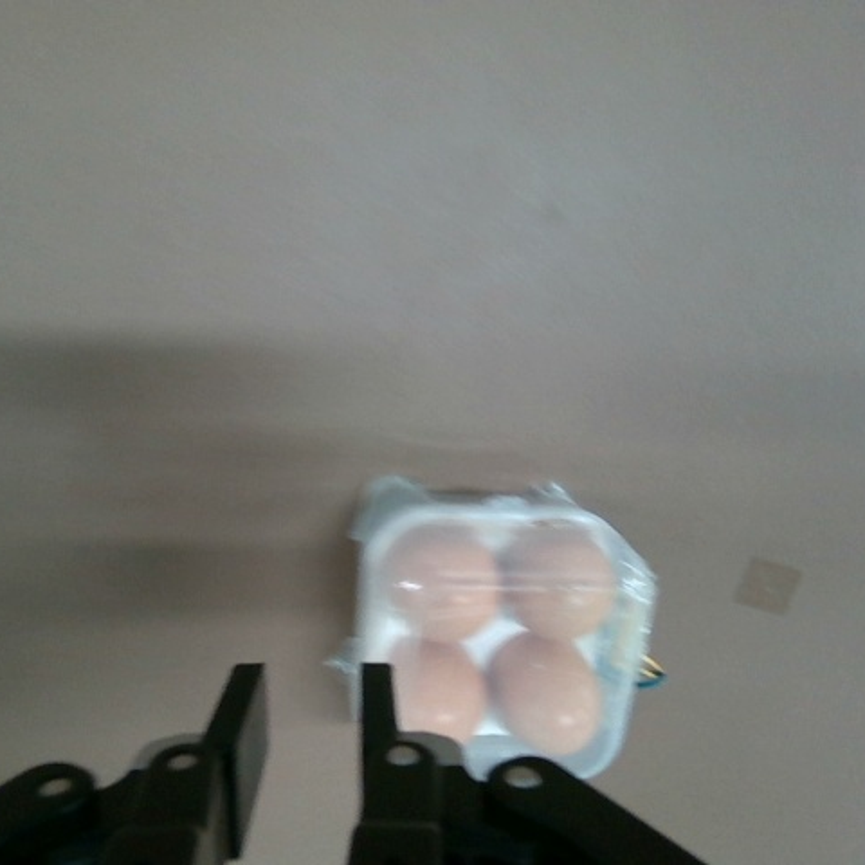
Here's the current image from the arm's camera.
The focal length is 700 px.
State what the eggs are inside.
The eggs are inside a clear plastic package.
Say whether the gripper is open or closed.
The gripper is open, with a gap between its two black fingers.
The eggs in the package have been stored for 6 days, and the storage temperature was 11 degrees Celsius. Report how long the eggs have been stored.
The eggs have been stored for 6 days.
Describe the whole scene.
A clear plastic package of light brown eggs sits on a plain greyish-beige surface. Two black gripper fingers reach in from the bottom of the view, and a soft shadow falls across the left side. A small tan square mark is on the surface to the right.
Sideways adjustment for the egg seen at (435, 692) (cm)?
Right: 3.8 cm
